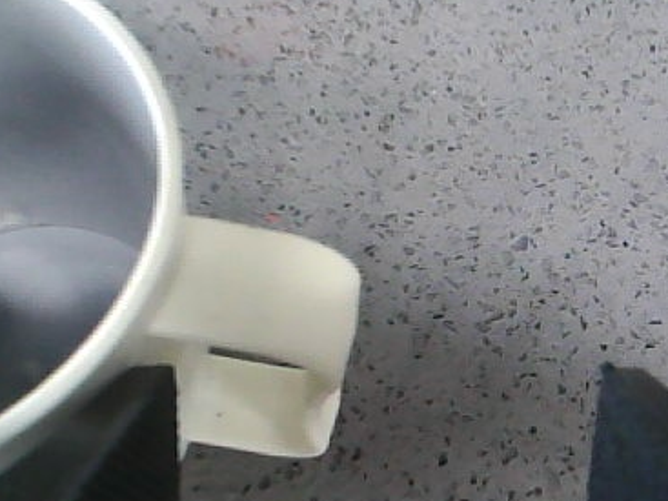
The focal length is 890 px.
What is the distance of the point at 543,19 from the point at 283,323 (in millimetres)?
166

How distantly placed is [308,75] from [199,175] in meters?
0.042

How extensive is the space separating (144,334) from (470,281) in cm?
11.6

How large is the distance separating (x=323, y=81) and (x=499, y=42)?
5.3 centimetres

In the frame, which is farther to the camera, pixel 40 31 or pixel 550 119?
pixel 550 119

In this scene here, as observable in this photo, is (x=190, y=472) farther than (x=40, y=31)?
Yes

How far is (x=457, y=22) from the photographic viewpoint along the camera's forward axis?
0.255m

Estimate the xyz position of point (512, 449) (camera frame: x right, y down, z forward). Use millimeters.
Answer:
(41, 45, 205)

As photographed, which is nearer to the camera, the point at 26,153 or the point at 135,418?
the point at 135,418

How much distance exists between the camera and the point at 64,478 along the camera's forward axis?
87 mm

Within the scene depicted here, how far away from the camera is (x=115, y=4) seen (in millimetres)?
251

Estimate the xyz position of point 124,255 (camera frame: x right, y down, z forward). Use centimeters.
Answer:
(-5.1, 0.1, 22.1)

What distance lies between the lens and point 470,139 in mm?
239

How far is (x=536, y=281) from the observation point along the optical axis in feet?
0.731

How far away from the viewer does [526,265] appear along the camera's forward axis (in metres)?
0.224

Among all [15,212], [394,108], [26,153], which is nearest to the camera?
[26,153]

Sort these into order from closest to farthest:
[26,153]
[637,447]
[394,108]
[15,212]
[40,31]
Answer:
[637,447] → [40,31] → [26,153] → [15,212] → [394,108]

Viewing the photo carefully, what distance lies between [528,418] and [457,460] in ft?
0.065

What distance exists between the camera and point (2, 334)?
0.694ft

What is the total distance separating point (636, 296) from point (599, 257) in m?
0.013

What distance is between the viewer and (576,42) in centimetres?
25.4

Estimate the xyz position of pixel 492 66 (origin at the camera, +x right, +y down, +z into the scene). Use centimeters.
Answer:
(4.5, -5.2, 24.9)

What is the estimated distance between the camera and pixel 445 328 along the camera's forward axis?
21.6cm
